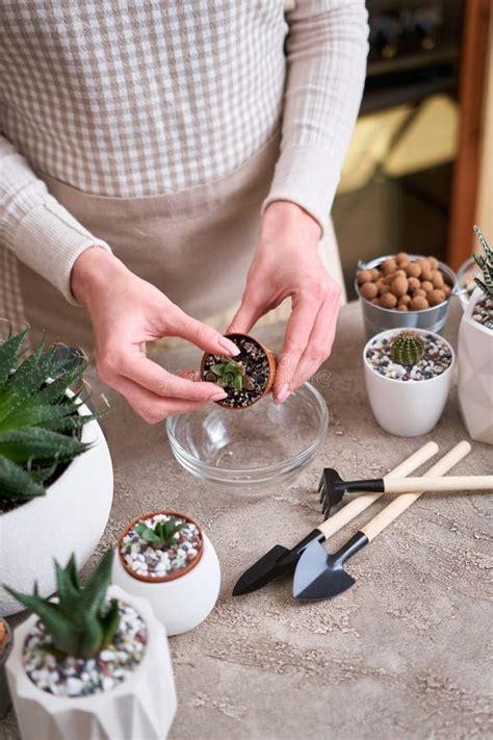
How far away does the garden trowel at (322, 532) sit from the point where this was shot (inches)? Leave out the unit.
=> 37.5
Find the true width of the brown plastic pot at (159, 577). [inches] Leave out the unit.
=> 2.2
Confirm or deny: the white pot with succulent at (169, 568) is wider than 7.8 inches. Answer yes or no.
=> no
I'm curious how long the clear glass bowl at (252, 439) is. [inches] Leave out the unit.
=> 5.0
